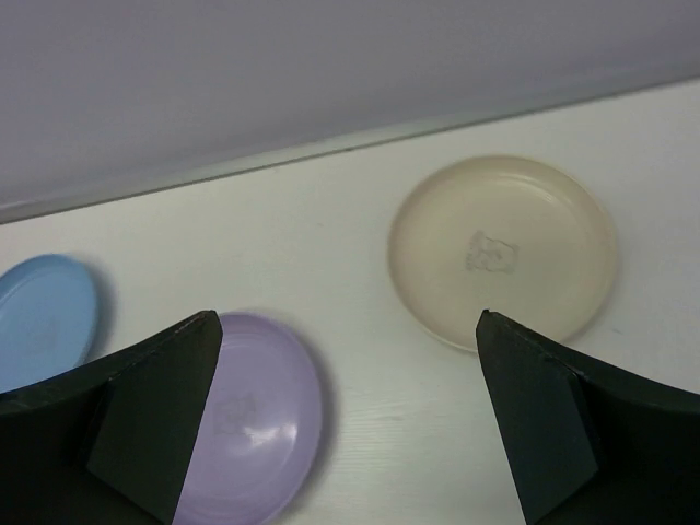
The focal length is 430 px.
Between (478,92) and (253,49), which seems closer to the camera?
(253,49)

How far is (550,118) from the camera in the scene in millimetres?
456

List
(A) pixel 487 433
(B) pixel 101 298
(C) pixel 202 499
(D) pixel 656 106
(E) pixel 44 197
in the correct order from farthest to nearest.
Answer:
(E) pixel 44 197
(B) pixel 101 298
(D) pixel 656 106
(C) pixel 202 499
(A) pixel 487 433

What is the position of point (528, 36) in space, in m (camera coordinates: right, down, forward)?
(0.180, -0.221, 0.421)

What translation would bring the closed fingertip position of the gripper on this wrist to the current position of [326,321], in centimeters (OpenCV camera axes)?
(-2.0, 3.9, 28.1)

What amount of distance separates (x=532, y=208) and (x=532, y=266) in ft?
0.202

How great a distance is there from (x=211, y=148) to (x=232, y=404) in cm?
32.3

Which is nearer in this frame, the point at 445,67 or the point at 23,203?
the point at 445,67

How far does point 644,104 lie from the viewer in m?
0.433

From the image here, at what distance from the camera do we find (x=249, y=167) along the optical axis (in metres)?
0.546

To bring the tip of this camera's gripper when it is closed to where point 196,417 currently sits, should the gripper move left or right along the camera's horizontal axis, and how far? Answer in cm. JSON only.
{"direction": "left", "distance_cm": 4.5}

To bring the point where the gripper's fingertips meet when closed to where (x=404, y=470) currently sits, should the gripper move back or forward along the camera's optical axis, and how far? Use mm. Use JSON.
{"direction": "forward", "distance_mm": 208}

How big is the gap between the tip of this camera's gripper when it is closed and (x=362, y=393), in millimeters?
263

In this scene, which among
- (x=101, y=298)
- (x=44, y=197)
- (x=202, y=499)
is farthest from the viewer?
(x=44, y=197)

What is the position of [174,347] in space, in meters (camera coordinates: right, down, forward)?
(-0.045, 0.023, 0.114)

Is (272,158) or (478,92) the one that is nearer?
(478,92)

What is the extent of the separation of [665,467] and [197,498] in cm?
42.1

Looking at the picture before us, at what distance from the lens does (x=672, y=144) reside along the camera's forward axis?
40.9 cm

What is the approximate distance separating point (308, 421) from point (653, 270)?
0.329m

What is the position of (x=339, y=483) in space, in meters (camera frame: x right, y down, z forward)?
(-0.006, 0.191, 0.367)

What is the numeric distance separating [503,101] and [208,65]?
1.065ft

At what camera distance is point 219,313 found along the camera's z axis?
18.38 inches

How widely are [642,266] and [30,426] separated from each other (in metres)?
0.435

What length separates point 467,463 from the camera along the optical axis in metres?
0.347

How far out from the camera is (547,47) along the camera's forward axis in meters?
0.434

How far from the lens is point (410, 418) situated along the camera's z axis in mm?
373

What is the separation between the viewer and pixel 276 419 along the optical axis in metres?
0.402
